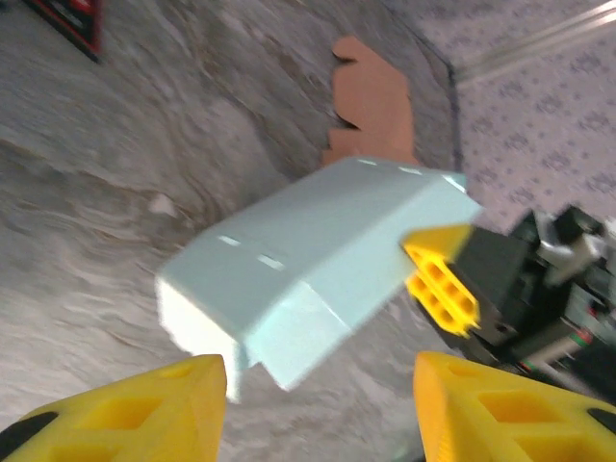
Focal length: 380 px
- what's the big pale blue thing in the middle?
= it's a box with an open flap at one end.
- Quick one: the pale blue paper box at pixel x=327, y=241 or the spot at pixel x=239, y=318, which is farther out from the camera?
= pale blue paper box at pixel x=327, y=241
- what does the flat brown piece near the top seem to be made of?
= it looks like it's made of cardboard.
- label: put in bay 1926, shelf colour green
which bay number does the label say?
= 1926
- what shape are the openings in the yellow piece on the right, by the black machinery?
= rounded holes
- What's the depth to the spot at pixel x=147, y=330? I need it in cm. A rough figure will do. Leave out the unit.
= 30
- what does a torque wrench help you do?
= it helps you tighten a bolt or nut to a set amount of torque.
